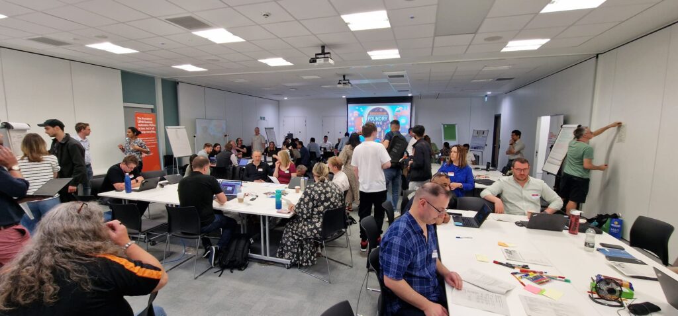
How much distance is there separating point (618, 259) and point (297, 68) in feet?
21.0

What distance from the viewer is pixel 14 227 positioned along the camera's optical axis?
232cm

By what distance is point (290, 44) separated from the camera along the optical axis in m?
4.84

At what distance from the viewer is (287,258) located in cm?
343

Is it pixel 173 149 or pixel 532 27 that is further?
pixel 173 149

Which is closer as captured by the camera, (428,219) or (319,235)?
(428,219)

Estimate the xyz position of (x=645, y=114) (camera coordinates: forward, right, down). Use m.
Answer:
(4.05, 4.38, -0.62)

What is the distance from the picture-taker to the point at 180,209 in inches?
125

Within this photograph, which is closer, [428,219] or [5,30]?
[428,219]

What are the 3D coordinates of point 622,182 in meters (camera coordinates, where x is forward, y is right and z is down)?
(4.44, 4.44, 0.38)

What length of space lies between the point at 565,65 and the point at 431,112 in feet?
23.7

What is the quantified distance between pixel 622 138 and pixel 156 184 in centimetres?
742

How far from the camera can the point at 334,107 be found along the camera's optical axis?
1447 centimetres

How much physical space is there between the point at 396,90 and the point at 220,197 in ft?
29.5

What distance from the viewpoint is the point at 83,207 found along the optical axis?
138cm

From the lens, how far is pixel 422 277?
5.83 feet

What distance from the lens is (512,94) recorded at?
404 inches

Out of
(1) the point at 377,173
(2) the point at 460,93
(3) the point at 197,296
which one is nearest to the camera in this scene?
(3) the point at 197,296

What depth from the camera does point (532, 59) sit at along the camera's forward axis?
19.1 ft

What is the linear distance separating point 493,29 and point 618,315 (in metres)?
3.74

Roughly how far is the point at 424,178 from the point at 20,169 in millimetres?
5434

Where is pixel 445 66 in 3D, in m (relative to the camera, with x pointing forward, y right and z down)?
(6.47, 2.42, -2.09)

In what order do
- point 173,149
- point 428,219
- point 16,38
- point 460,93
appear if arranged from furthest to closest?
point 460,93
point 173,149
point 16,38
point 428,219
